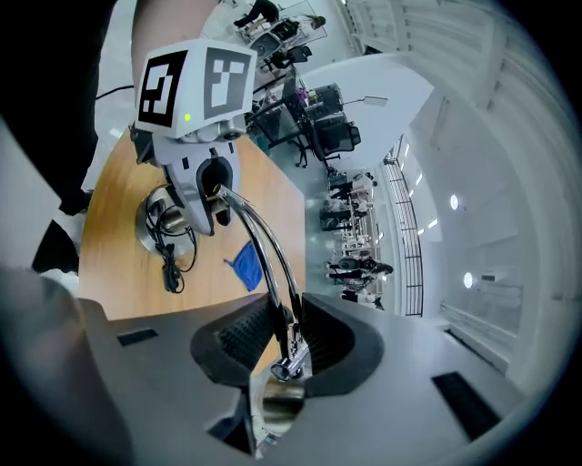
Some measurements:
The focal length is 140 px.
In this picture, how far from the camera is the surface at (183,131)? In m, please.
Its depth is about 0.068 meters.
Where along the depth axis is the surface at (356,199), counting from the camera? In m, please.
Roughly 3.748 meters from the viewpoint.
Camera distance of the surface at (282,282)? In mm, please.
It's 660 millimeters away.
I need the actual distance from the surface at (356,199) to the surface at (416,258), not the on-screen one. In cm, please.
359.4 centimeters or so.
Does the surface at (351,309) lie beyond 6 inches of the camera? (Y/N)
N
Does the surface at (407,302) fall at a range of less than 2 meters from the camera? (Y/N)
N
